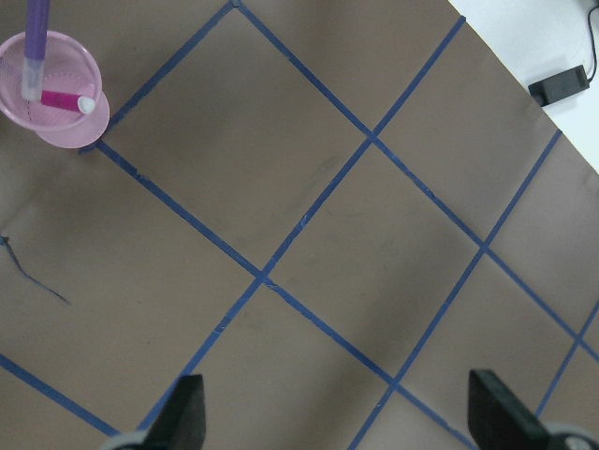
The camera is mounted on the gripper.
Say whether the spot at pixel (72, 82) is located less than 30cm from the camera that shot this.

no

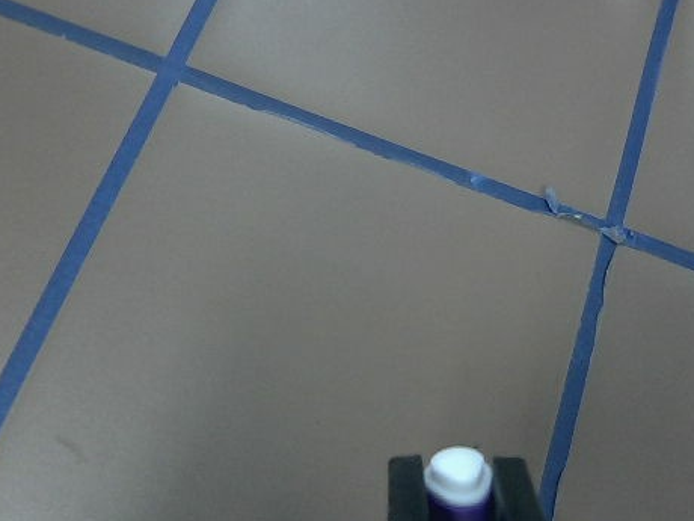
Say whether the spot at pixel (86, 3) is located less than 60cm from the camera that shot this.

yes

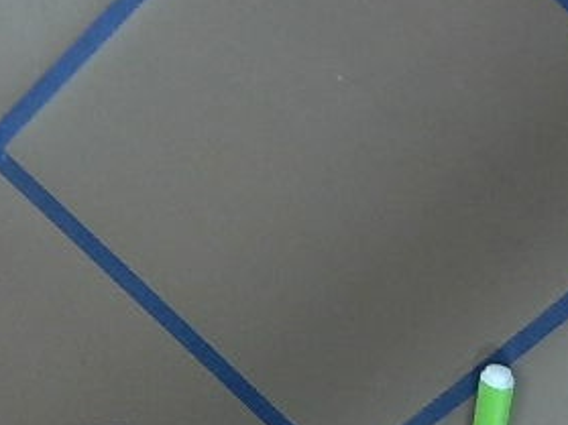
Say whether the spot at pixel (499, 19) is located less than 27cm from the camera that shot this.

no

